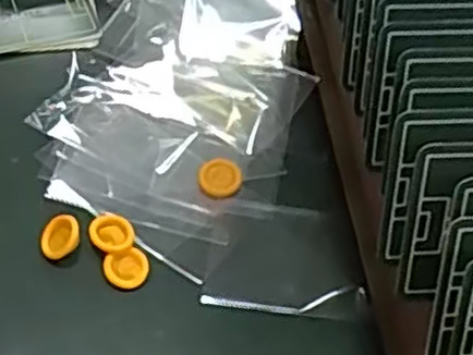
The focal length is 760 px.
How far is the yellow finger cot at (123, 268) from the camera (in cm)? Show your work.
Endpoints: (102, 268), (150, 268)
Physical size ≈ 2.1 cm
Apparent size = 150 − 102 = 48 px
Depth = focal length × physical size / apparent size = 760 × 2.1 / 48 = 33.2 cm
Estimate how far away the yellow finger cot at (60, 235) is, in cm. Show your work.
Endpoints: (59, 214), (59, 261)
Physical size ≈ 2.1 cm
Apparent size = 261 − 214 = 47 px
Depth = focal length × physical size / apparent size = 760 × 2.1 / 47 = 34.0 cm
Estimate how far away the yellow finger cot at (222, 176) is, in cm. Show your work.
Endpoints: (197, 178), (243, 178)
Physical size ≈ 2.2 cm
Apparent size = 243 − 197 = 46 px
Depth = focal length × physical size / apparent size = 760 × 2.2 / 46 = 36.3 cm
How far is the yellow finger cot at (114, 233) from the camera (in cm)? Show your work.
Endpoints: (88, 233), (135, 233)
Physical size ≈ 2.1 cm
Apparent size = 135 − 88 = 47 px
Depth = focal length × physical size / apparent size = 760 × 2.1 / 47 = 34.0 cm
